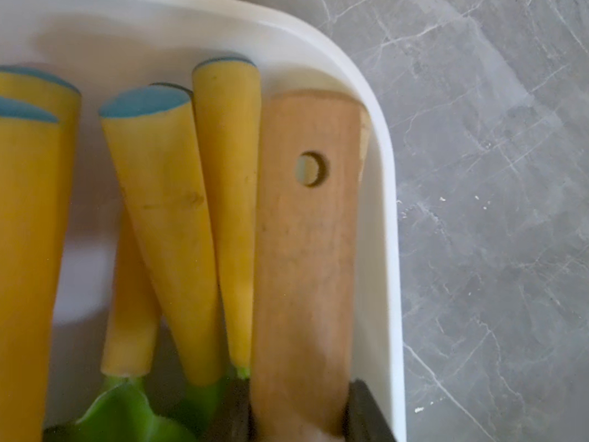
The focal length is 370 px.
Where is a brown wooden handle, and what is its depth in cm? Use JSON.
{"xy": [311, 122], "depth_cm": 7.3}
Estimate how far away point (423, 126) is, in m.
0.227
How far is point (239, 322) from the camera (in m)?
0.127
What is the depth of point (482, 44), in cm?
25.3
